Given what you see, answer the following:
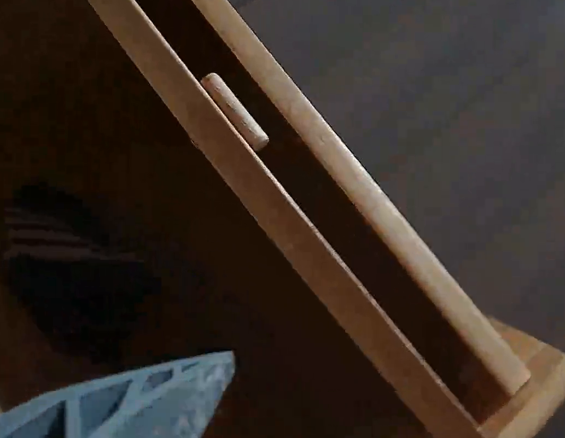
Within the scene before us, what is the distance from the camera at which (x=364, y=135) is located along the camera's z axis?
1069 millimetres

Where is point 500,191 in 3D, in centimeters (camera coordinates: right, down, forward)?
(44.4, -5.8, 105.0)

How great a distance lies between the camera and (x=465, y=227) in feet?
3.42

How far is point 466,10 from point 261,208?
1.05 m

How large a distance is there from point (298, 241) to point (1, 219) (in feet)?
0.81

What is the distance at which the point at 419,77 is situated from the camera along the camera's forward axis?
3.539 ft

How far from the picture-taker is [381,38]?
1.09 metres

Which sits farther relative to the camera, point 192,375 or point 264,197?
point 264,197

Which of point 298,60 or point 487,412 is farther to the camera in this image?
point 298,60

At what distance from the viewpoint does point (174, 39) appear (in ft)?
0.94

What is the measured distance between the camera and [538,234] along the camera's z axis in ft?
3.40

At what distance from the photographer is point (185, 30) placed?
0.28 meters

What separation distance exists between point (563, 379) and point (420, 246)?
94mm

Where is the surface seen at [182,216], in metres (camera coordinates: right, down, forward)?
(-0.100, -0.003, 0.552)

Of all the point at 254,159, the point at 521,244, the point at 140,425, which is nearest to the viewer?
the point at 140,425

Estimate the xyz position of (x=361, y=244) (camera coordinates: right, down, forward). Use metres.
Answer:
(0.036, 0.012, 0.255)

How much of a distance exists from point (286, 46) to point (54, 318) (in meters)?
0.87

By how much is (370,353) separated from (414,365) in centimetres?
2.0

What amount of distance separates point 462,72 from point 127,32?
96.8 centimetres

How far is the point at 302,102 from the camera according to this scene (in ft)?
0.86

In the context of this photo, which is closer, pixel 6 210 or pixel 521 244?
pixel 6 210

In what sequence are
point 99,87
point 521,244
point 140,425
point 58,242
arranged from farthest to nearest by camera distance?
point 521,244
point 99,87
point 58,242
point 140,425

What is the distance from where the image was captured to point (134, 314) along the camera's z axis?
1.269 feet
